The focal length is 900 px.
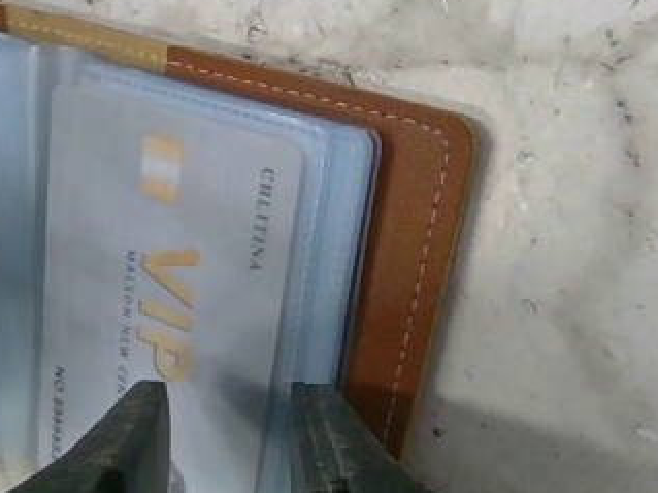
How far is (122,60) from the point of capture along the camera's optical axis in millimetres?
162

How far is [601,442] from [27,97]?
120 millimetres

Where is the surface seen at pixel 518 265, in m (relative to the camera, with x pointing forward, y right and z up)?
(0.138, 0.029, -0.003)

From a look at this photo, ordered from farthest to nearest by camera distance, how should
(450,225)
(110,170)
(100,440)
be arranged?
(110,170), (450,225), (100,440)

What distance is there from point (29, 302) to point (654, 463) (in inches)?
4.76

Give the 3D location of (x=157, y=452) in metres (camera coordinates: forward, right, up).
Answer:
(0.124, -0.024, -0.029)

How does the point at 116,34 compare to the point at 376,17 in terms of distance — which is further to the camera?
the point at 116,34

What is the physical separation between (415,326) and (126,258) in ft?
0.183

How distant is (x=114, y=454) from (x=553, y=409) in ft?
0.229

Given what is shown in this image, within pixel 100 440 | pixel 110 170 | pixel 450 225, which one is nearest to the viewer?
pixel 100 440

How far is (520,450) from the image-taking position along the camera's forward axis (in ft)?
0.471

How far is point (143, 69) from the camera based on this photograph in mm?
159

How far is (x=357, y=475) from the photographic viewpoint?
0.325 feet

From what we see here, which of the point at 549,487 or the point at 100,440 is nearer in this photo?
the point at 100,440

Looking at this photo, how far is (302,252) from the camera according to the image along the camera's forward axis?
0.144 metres

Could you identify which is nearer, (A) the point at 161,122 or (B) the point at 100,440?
(B) the point at 100,440

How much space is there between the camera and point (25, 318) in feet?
0.597

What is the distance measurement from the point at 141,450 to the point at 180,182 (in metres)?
0.057

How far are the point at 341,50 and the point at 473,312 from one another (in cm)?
4.7

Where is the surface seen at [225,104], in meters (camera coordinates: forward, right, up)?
(0.147, -0.017, 0.023)

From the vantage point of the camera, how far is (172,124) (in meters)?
0.152

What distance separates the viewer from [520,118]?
134 mm

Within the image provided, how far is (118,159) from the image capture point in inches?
6.27
